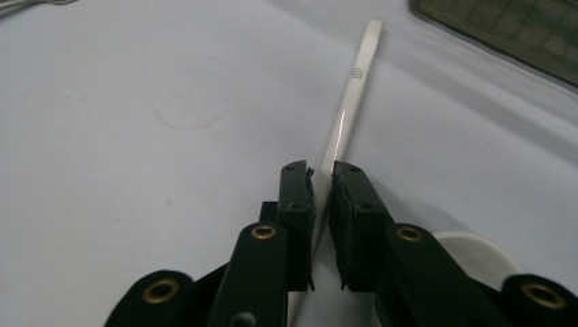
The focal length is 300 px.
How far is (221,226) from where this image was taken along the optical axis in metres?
0.111

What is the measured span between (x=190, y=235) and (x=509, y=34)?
15.1cm

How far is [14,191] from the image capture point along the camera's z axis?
0.401 feet

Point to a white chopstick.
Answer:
[351, 96]

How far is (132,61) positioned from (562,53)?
18.4 centimetres

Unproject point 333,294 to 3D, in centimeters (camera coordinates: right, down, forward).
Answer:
(1.5, 4.5, 10.0)

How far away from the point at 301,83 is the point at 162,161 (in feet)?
0.223

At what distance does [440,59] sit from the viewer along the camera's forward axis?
0.132m

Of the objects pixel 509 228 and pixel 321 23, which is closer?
pixel 509 228

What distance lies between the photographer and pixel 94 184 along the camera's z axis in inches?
4.76

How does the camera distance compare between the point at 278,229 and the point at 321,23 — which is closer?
the point at 278,229

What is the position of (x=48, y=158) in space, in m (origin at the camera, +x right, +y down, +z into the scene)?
(-0.104, -0.002, 0.127)

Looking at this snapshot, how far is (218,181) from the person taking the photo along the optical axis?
11.8cm

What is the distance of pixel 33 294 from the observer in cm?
10.7

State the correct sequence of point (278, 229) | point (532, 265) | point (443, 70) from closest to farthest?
point (278, 229) → point (532, 265) → point (443, 70)

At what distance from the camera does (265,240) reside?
0.064 metres

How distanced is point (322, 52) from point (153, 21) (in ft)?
0.293

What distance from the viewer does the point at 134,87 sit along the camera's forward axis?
0.137m
